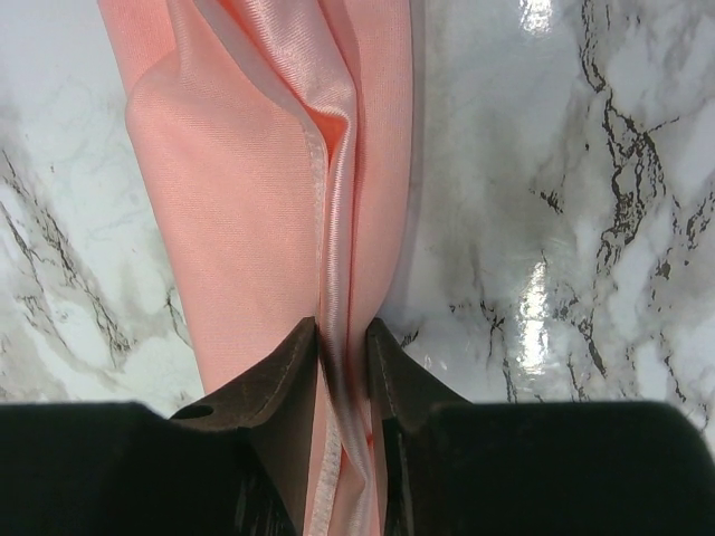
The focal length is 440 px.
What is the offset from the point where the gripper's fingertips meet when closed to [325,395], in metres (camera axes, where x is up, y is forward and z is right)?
(-0.024, 0.003, -0.006)

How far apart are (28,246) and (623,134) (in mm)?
223

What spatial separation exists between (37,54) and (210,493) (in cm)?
16.7

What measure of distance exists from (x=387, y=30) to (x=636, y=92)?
2.51 inches

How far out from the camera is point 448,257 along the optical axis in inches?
5.34

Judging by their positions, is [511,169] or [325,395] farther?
[325,395]

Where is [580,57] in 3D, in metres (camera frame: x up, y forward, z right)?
(0.052, 0.107, 0.054)

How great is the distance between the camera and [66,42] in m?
0.144

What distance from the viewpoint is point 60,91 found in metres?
0.152

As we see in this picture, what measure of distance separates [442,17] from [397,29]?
0.040ft

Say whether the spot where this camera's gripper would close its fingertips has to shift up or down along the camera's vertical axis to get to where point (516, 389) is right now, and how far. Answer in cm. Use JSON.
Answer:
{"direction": "down", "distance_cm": 2.0}

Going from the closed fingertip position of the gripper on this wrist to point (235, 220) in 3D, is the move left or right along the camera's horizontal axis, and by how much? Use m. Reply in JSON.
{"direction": "left", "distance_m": 0.034}

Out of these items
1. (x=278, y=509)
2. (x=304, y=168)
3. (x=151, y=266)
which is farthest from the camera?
(x=151, y=266)

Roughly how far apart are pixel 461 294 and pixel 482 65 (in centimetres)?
6.6

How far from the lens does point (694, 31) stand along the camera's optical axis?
0.326 ft

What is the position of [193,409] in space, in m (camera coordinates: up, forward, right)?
(-0.024, 0.075, -0.029)

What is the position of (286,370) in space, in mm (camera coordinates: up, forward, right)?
(-22, 99, -17)

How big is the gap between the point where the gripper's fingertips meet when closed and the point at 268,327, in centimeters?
2.7

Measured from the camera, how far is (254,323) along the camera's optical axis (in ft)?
0.504

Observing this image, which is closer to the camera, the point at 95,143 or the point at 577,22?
the point at 577,22

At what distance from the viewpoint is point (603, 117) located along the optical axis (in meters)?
0.110

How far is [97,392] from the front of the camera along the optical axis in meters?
0.209

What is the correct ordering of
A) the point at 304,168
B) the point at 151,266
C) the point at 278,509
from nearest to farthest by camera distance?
the point at 278,509 → the point at 304,168 → the point at 151,266

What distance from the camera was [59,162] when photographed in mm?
164

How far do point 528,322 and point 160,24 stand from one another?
0.141 m

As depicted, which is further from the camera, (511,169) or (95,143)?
(95,143)

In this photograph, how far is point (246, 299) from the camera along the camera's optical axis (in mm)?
150
